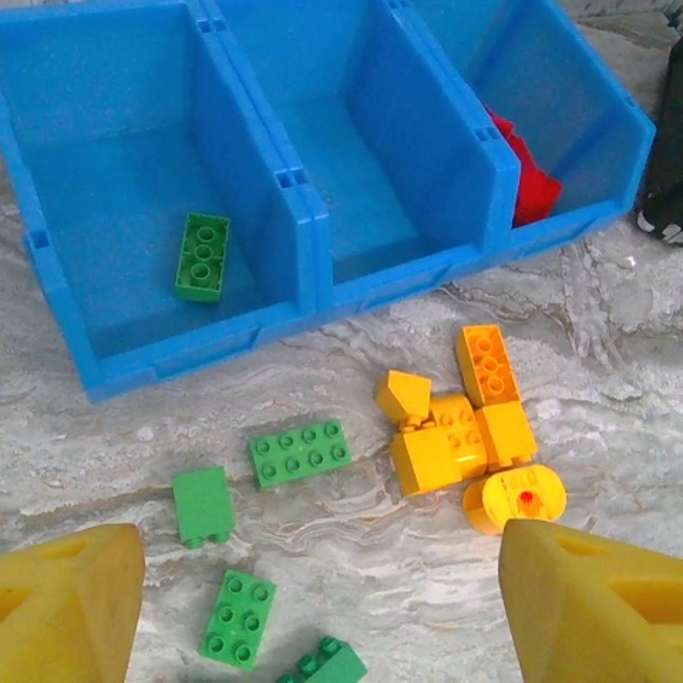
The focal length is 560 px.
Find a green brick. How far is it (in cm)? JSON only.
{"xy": [202, 256], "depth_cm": 41.8}
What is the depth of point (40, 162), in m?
0.43
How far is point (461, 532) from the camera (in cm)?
38.9
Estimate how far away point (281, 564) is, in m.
0.36
